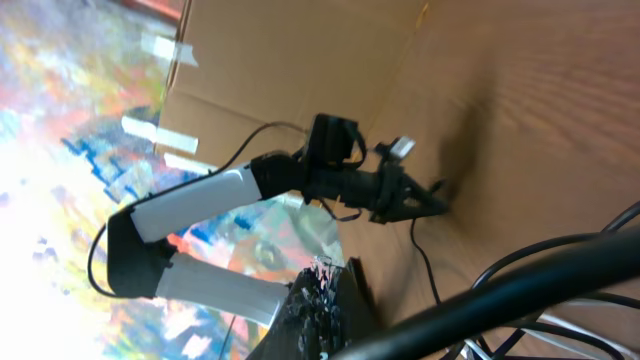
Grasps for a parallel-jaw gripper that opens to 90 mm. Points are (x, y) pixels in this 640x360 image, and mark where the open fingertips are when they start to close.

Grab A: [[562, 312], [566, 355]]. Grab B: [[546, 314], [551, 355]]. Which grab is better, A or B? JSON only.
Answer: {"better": "A", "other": "blocked"}

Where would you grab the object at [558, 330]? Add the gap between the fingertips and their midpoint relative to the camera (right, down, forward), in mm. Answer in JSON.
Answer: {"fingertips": [[562, 351], [563, 314]], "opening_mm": 29, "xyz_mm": [204, 128, 267]}

